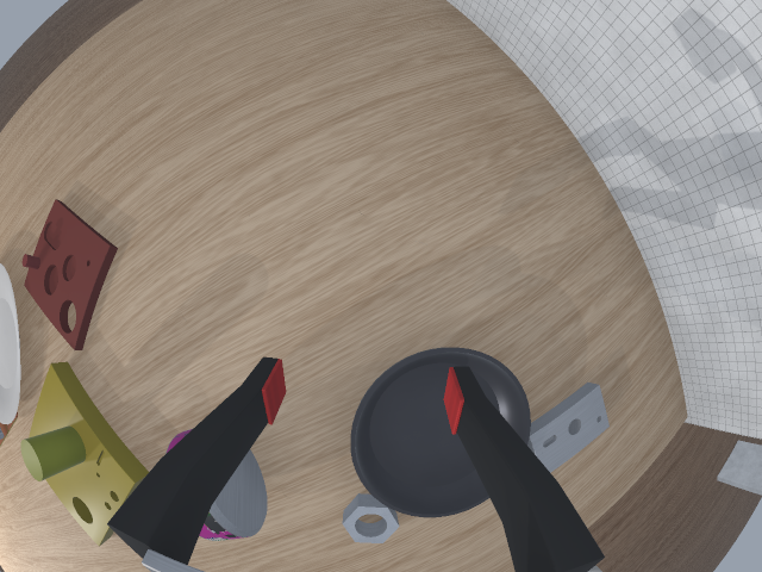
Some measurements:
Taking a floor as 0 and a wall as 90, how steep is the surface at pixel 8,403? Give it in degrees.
25
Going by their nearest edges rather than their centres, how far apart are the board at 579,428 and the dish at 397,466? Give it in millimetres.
9
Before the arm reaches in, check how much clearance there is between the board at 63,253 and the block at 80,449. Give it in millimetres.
28
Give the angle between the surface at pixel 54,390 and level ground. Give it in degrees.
0
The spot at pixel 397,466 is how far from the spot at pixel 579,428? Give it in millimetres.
162
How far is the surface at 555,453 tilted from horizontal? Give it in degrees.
0
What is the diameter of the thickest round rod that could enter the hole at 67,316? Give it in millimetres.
34
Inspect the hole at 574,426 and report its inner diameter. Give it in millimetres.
15
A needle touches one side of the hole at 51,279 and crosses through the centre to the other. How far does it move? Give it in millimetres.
34
